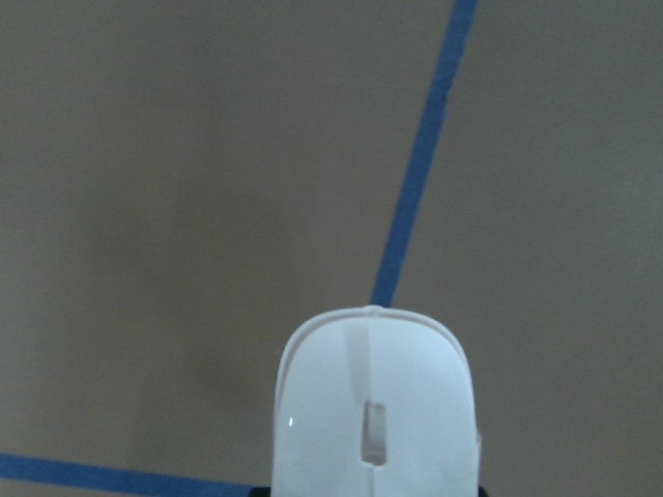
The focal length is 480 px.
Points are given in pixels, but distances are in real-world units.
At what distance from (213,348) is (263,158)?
85 millimetres

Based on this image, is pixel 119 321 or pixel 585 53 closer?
pixel 119 321

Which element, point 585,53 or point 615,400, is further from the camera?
point 615,400

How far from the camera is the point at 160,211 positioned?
7.88 inches

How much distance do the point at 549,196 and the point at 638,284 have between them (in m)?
0.069

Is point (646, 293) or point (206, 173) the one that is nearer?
point (206, 173)

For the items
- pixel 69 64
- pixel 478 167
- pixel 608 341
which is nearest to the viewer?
pixel 69 64

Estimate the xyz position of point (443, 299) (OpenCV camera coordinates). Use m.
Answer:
(0.053, 0.023, 0.226)

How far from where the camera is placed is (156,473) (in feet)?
0.695

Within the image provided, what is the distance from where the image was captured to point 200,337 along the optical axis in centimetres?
20.8

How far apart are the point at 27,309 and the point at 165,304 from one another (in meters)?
0.054

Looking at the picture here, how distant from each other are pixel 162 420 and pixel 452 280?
0.474ft

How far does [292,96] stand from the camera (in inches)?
8.02

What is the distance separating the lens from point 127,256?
0.655ft

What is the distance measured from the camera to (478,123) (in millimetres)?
219

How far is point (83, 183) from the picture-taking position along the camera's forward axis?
0.194 m

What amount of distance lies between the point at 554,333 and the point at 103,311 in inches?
8.26

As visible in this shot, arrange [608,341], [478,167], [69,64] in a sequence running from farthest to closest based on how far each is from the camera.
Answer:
[608,341] → [478,167] → [69,64]

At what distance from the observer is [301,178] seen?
0.684 ft

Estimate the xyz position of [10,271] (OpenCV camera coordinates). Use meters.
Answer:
(-0.129, 0.009, 0.193)

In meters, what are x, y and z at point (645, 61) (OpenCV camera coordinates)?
(0.151, -0.091, 0.229)

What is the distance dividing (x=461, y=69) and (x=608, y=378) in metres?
0.172

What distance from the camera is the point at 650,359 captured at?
24.9cm
